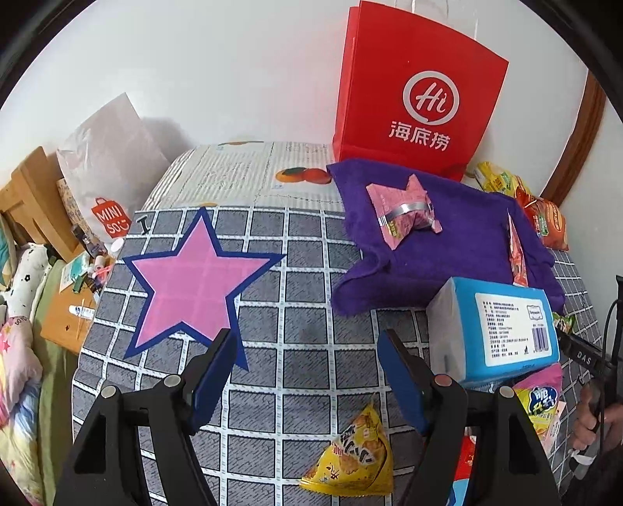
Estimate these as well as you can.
the spot at pixel (140, 140) distance to camera	29 centimeters
the spot at pixel (330, 475) or the spot at pixel (319, 198) in front	The spot at pixel (330, 475)
the spot at pixel (418, 117) observed depth	25 centimeters
